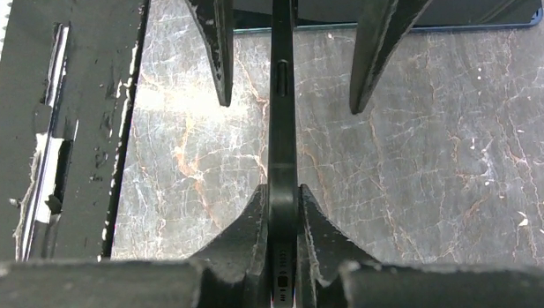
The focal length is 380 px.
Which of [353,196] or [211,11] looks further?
[353,196]

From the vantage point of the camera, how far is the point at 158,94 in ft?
1.073

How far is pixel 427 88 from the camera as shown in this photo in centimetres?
31.7

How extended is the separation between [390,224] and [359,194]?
3.4cm

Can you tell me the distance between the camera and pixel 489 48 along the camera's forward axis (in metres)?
0.319

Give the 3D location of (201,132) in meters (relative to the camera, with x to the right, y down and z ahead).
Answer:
(-0.058, -0.018, 0.321)

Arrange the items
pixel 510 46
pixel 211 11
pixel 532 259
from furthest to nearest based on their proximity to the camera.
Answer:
1. pixel 510 46
2. pixel 532 259
3. pixel 211 11

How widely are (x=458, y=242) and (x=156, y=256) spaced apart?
24.3 centimetres

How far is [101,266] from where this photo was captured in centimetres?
3.5

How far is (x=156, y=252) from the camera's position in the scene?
311 millimetres

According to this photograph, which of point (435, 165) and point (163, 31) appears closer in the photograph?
point (435, 165)

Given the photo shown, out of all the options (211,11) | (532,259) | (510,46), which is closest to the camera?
(211,11)

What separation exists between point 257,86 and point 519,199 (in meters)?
0.237

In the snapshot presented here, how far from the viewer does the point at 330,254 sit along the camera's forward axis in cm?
8.1

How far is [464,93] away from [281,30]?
0.238 metres

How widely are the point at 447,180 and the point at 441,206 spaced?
22 millimetres

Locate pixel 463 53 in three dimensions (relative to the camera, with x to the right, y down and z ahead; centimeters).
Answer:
(16.5, -8.7, 32.0)

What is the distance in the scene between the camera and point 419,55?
321 millimetres

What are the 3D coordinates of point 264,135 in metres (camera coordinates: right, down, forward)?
(-0.005, -0.015, 0.318)

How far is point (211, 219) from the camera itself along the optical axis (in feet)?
1.023

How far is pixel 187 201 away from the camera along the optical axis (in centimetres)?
31.5

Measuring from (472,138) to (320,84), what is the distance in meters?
0.135
